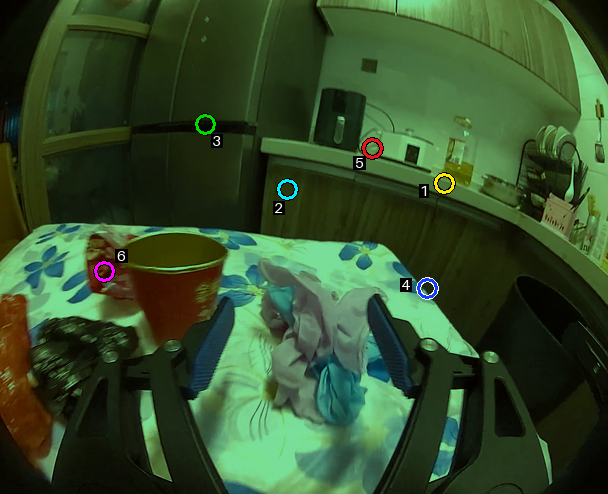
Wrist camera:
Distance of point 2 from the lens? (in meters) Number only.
0.816

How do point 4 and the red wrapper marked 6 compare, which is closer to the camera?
red wrapper marked 6

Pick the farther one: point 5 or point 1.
point 5

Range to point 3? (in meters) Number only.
0.677

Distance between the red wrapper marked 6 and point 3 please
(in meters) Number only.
0.702

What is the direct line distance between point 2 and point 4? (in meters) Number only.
0.643

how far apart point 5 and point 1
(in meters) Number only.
0.540

